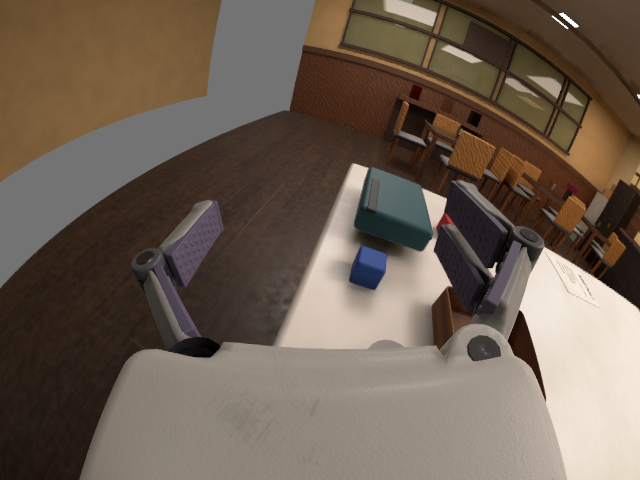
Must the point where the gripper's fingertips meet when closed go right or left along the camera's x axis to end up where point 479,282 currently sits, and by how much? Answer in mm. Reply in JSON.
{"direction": "right", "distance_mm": 61}

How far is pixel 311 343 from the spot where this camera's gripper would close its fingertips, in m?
0.208

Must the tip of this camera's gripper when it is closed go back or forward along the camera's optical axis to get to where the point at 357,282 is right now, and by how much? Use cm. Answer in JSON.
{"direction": "forward", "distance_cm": 24.1}

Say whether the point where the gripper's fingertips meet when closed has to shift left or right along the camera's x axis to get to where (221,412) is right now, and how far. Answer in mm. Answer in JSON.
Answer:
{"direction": "left", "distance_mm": 20}

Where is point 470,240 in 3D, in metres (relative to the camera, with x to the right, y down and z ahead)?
(0.066, 0.000, 0.098)

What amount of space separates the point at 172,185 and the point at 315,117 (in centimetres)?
351.3

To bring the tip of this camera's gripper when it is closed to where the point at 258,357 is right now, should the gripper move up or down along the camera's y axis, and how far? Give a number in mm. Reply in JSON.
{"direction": "down", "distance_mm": 35}

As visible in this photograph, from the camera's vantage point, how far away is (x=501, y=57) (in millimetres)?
2818

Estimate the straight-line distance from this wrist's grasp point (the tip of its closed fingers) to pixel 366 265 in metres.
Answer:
0.234

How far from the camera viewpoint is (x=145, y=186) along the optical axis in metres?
1.655

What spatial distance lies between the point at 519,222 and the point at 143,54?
20.369ft

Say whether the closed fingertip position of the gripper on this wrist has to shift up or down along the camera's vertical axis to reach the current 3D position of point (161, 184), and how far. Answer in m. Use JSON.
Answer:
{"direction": "up", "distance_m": 0.429}

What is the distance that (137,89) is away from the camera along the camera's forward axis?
2.816m

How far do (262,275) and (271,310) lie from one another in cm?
22.3

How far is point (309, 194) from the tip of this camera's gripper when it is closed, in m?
1.981

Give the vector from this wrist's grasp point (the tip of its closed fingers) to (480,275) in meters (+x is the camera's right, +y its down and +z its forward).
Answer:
(0.065, 0.029, -0.033)

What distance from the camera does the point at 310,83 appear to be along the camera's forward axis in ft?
13.482

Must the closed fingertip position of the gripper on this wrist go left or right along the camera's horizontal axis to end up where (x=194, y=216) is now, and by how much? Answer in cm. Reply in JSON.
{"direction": "left", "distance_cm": 6.6}

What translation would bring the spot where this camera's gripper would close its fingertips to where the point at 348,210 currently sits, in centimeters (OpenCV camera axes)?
(5.5, -5.0, 41.2)

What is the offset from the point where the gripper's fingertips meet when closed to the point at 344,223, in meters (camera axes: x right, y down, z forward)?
(0.042, -0.020, 0.370)
